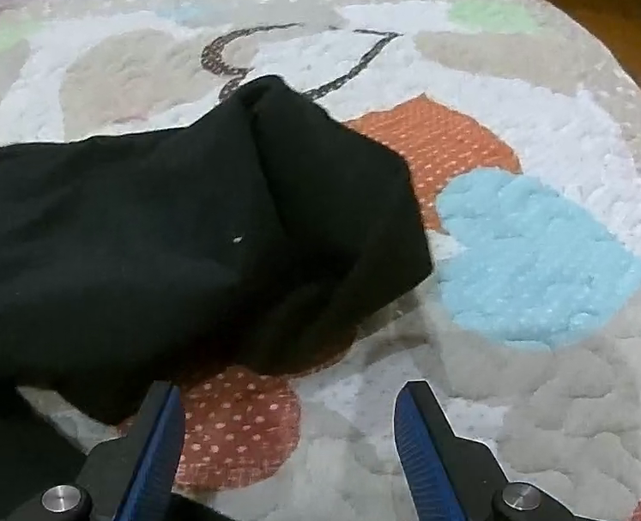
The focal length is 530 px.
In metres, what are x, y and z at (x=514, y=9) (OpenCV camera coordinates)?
(0.164, -0.207, 0.385)

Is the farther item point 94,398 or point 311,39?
point 311,39

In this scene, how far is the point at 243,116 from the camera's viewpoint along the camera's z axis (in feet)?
0.483

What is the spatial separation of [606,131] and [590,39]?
0.214 metres

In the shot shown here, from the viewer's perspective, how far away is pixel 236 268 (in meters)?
0.141

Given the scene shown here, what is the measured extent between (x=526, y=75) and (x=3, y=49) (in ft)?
1.291

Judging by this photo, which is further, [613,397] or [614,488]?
[613,397]

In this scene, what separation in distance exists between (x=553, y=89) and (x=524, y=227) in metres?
0.132

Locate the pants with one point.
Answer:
(20, 270)

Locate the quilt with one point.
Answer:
[535,382]

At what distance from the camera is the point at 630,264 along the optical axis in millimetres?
193

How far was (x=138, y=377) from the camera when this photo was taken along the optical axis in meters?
0.143

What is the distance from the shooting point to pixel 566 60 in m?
0.324

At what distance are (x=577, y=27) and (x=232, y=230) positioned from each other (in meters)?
0.428

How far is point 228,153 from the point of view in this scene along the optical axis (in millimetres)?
148

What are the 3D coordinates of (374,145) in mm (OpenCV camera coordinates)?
(16, -34, 155)

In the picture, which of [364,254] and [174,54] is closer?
[364,254]

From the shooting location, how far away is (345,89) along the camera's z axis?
28.5 centimetres

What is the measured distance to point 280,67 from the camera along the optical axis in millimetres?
307
